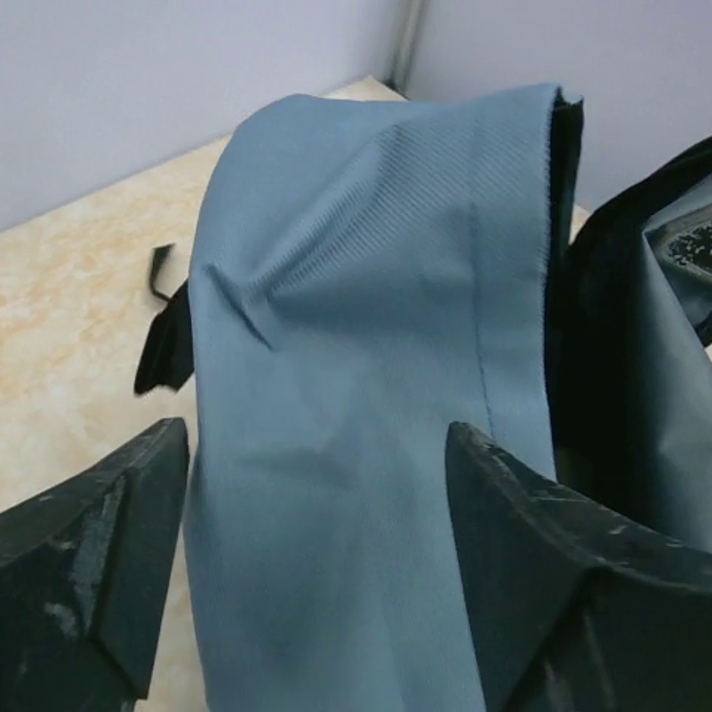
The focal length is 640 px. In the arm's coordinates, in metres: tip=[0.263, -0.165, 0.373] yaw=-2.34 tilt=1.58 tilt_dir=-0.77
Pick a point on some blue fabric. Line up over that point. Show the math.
Blue fabric: pixel (368, 278)
Spot straight below the gripper: (307, 464)
Error right in the image ≈ 0.012 m
Error up in the image ≈ 0.034 m
Image right, in the arm's axes = (cos(yaw), sin(yaw)) = (cos(-2.34), sin(-2.34)) = (-0.696, -0.718)
Image up, in the arm's axes = (-sin(yaw), cos(yaw)) = (0.718, -0.696)
Move = error right × image right + error up × image up = 0.012 × (-0.696, -0.718) + 0.034 × (0.718, -0.696) = (0.016, -0.032) m
New position = tip + move = (0.263, -0.165) + (0.016, -0.032) = (0.279, -0.197) m
Length of the move = √(0.016² + (-0.032)²) = 0.036 m
Lined up already (within 0.02 m)? 0.036 ≥ 0.02, so no
